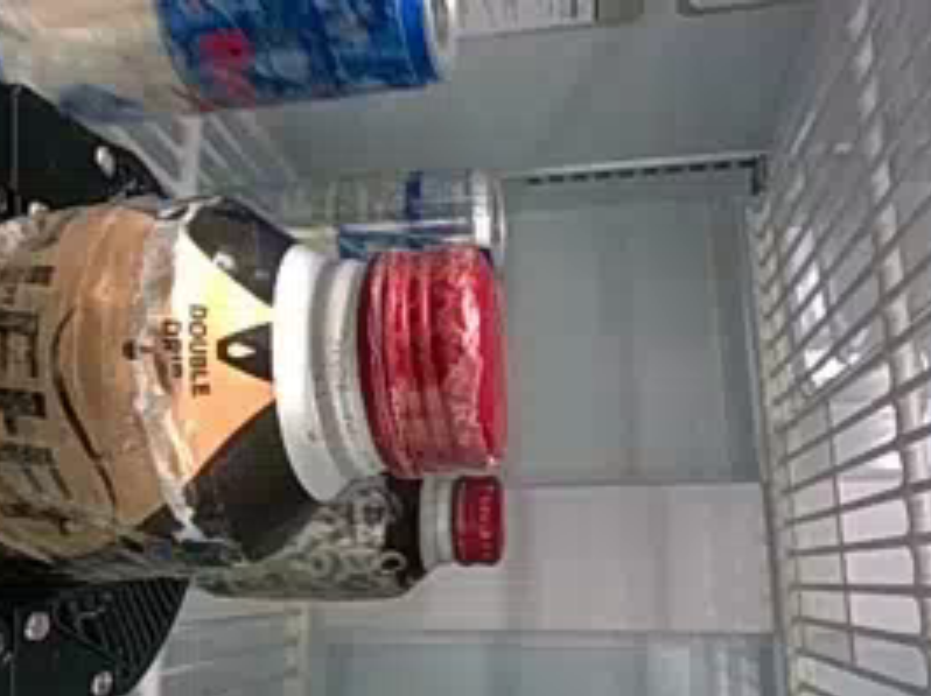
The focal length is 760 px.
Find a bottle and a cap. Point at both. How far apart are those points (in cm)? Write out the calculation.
Bottle: pixel (120, 379), depth ≈ 11.2 cm
Cap: pixel (435, 386), depth ≈ 11.5 cm
Gap in the image plane ≈ 4.6 cm
Depth gap = 11.5 - 11.2 = 0.3 cm
Straight-line distance = √(gap in the image plane² + depth gap²) = √(4.6² + 0.3²) = 4.6 cm
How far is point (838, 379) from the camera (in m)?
0.335
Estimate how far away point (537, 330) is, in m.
0.483
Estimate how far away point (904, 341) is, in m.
0.259
